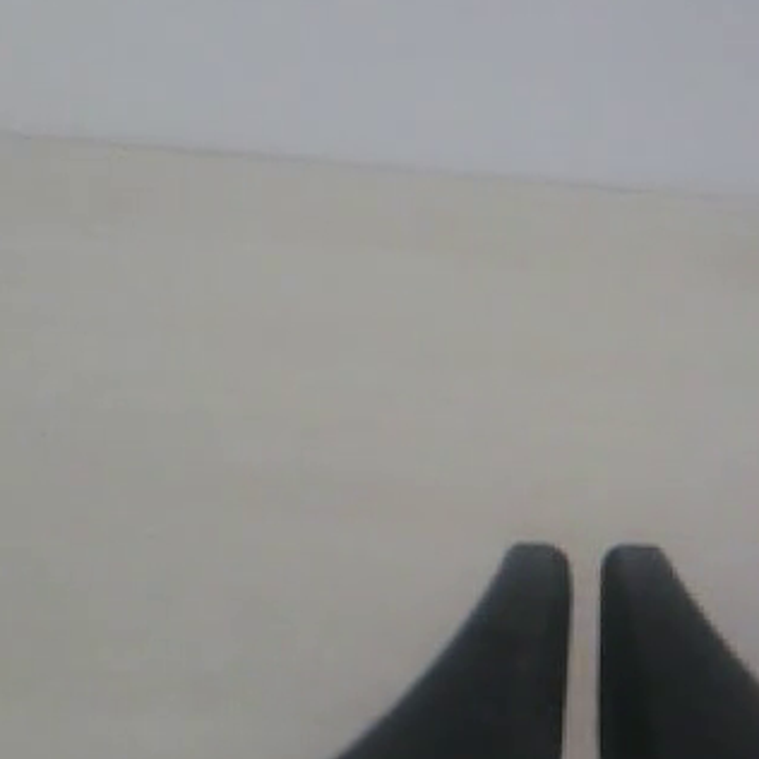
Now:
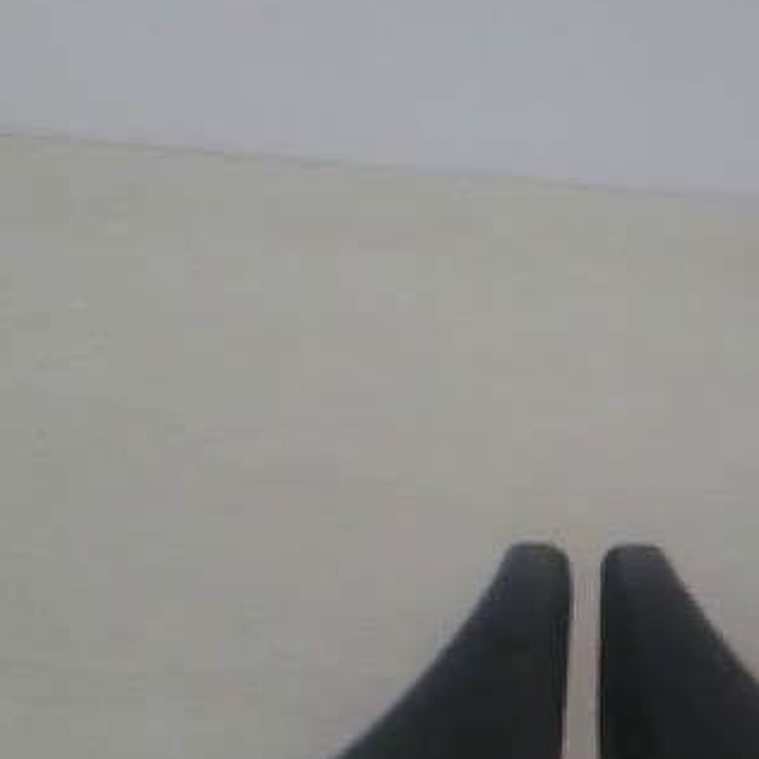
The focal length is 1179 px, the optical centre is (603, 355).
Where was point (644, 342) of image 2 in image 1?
[644, 342]
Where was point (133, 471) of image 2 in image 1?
[132, 472]
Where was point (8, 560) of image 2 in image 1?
[7, 561]
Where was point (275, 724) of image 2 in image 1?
[274, 724]
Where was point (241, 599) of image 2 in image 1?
[240, 599]
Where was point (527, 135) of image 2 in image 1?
[526, 136]
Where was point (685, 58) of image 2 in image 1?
[685, 59]
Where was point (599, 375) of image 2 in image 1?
[598, 376]
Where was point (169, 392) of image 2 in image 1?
[169, 393]
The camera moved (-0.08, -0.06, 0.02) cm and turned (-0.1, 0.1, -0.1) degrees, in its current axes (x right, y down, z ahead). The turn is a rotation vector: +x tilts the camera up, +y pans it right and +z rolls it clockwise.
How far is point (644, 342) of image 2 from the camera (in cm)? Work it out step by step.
Same point in image 1: (644, 342)
Lens distortion: small
With the camera's turn undone = (644, 342) rotated by (0.1, -0.1, 0.1) degrees = (642, 340)
Disparity in x = 642 - 644 = -2 px, too small to triangulate
Depth by eye ~ 54.0 cm
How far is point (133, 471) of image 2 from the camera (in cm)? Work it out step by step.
Same point in image 1: (132, 472)
Lens distortion: small
With the camera's turn undone = (132, 472) rotated by (0.1, -0.1, 0.1) degrees = (129, 469)
Disparity in x = 129 - 133 = -4 px, too small to triangulate
Depth by eye ~ 43.6 cm
